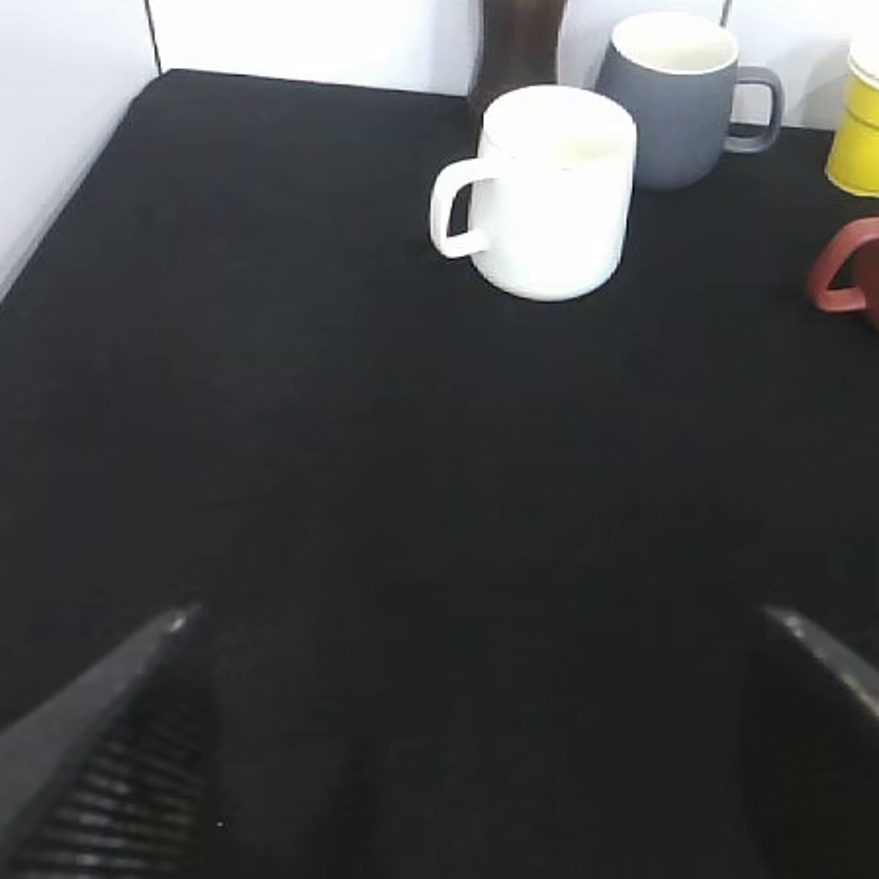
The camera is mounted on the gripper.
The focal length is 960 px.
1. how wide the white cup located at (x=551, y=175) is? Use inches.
3.8 inches
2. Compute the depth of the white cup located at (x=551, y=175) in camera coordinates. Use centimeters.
46.3 centimeters
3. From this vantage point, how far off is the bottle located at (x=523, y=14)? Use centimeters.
56.8 centimeters
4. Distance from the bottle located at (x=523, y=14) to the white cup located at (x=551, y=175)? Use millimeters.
159 millimeters
